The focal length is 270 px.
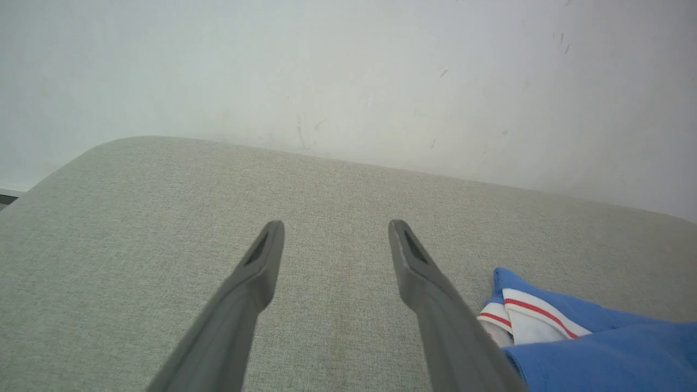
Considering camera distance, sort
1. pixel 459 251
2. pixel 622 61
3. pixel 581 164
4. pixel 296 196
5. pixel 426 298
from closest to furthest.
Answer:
pixel 426 298
pixel 459 251
pixel 296 196
pixel 622 61
pixel 581 164

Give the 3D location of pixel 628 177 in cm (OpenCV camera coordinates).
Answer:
(61.7, -2.4, 56.0)

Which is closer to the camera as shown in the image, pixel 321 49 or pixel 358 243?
pixel 358 243

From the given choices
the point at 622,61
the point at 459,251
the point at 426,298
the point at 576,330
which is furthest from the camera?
the point at 622,61

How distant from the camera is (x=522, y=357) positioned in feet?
0.565

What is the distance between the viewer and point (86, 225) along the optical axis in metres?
0.256

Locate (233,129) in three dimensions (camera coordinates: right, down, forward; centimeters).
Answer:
(-23.4, -12.1, 55.6)

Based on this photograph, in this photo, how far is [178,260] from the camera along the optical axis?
0.233 meters

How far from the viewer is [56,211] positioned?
0.269 meters

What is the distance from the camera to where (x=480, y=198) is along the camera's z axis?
377 mm

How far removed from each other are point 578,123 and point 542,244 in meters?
0.340

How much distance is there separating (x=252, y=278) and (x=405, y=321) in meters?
0.173

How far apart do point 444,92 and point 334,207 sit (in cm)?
31.7

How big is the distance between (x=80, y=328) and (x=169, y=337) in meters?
0.066

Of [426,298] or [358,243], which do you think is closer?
[426,298]

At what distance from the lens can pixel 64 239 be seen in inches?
9.45

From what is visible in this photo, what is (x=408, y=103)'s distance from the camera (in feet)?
1.627

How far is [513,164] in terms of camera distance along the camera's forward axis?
56.0 centimetres

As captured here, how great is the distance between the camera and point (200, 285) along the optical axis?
0.216 metres

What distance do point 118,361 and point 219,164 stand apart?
0.816 ft

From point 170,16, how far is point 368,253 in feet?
1.630

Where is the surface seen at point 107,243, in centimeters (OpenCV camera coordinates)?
(-22.1, 5.1, 24.1)

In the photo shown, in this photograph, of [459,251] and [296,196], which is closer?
[459,251]
